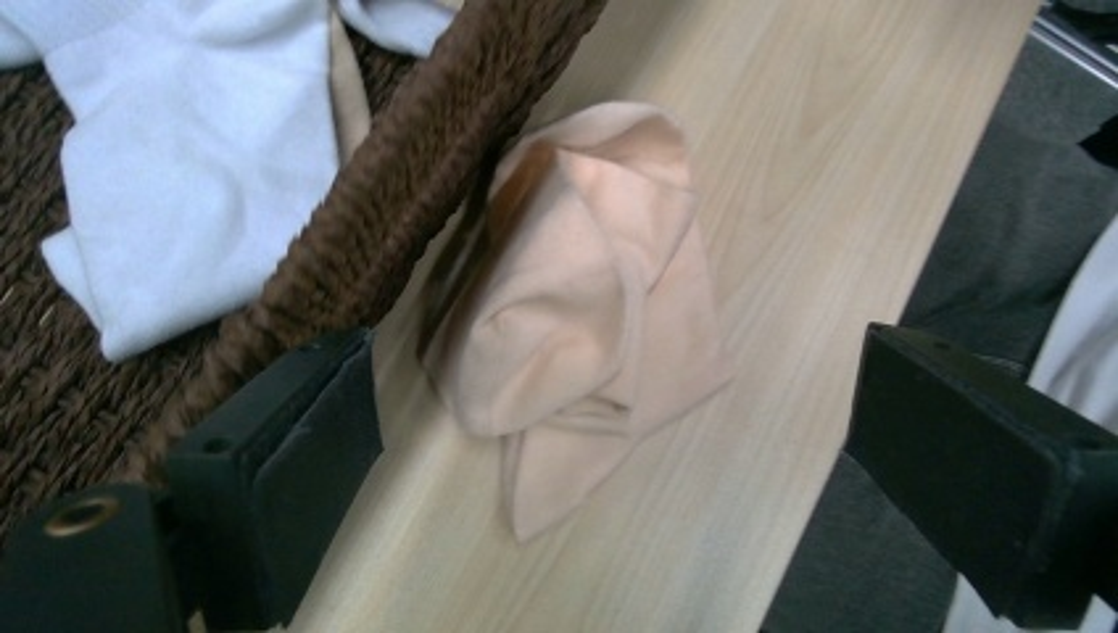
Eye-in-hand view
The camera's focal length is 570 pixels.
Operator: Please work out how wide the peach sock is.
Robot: 11.6 centimetres.
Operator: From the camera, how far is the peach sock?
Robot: 20.8 centimetres.
